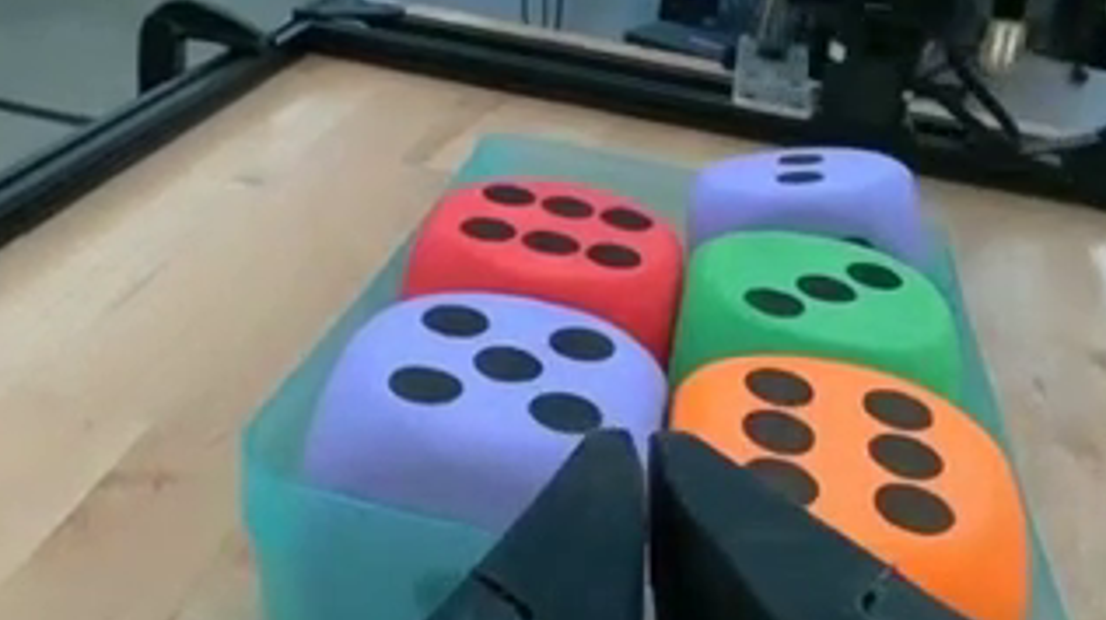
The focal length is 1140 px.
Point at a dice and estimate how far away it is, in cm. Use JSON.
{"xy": [873, 453], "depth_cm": 26.2}
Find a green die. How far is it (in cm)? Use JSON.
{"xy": [789, 292], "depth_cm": 32.8}
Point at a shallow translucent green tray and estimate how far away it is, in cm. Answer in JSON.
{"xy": [362, 562], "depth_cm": 25.8}
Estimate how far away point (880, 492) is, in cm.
25.0
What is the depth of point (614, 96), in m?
0.735
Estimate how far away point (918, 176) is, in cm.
71.1
